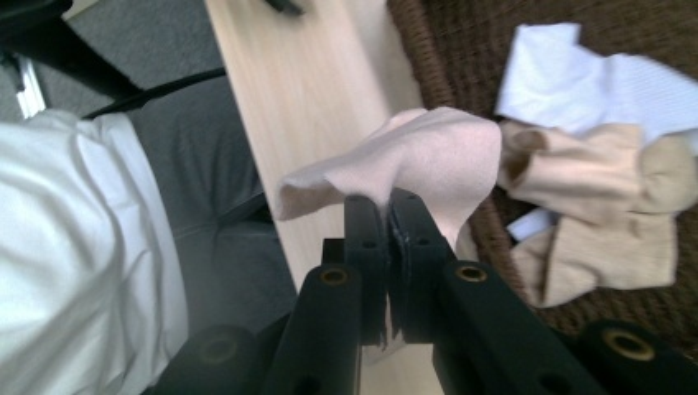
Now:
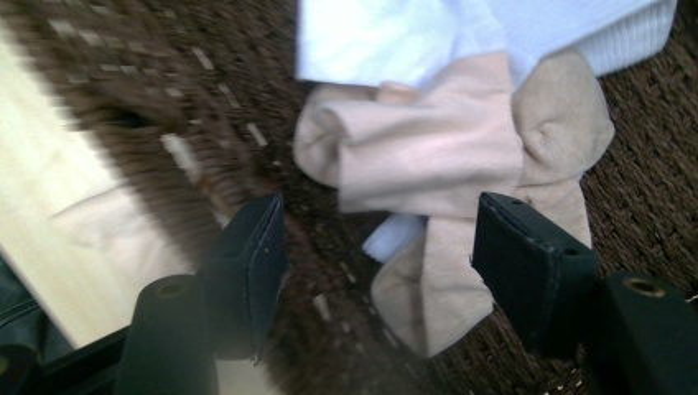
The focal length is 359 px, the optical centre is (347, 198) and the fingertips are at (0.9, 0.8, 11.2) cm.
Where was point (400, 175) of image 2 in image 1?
[563, 179]
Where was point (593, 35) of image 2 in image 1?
out of view
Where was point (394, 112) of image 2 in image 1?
[572, 142]
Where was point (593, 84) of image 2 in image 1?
[694, 158]
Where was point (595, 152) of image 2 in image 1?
[686, 200]
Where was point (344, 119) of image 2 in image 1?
[549, 138]
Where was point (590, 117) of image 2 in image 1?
[687, 177]
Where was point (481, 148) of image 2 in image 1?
[616, 176]
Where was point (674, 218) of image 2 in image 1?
out of view
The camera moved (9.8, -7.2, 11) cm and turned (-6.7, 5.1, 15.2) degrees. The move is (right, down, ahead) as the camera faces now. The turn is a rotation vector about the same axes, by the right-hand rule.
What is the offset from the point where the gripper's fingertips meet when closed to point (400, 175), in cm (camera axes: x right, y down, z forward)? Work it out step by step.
Match in image 1: (563, 179)
Lens distortion: small
With the camera's turn undone = (563, 179) rotated by (6.7, -5.1, -15.2) degrees = (509, 88)
Disparity in x = 509 - 400 = 109 px
Pixels from centre = 509 - 347 = 162 px
Depth = (focal length × move right - pixels from centre × move ahead) / disparity = (359 × 9.8 - 162 × 11) / 109 = (3518.2 - 1782) / 109 = 1736.2 / 109 = 15.9 cm
Right of the camera = (x - centre x) × depth / focal length = (400 - 347) × 15.9 / 359 = 2.3 cm
Down from the camera = (y - centre y) × depth / focal length = (175 - 198) × 15.9 / 359 = -1.0 cm
Offset = (right, down, depth) - fingertips = (2.3, -1.0, 15.9) - (0.9, 0.8, 11.2) = (1.4, -1.8, 4.7) cm
Would closing now pinch that exact spot? no
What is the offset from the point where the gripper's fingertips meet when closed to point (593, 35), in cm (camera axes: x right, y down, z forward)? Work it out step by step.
Match in image 1: out of view, so can't triangulate
Estimated depth ≈ 17.8 cm
Right of the camera ≈ 12.4 cm
Down from the camera ≈ -8.2 cm
Offset = (right, down, depth) - fingertips = (12.4, -8.2, 17.8) - (0.9, 0.8, 11.2) = (11.5, -9.0, 6.6) cm
Would closing now pinch that exact spot? no
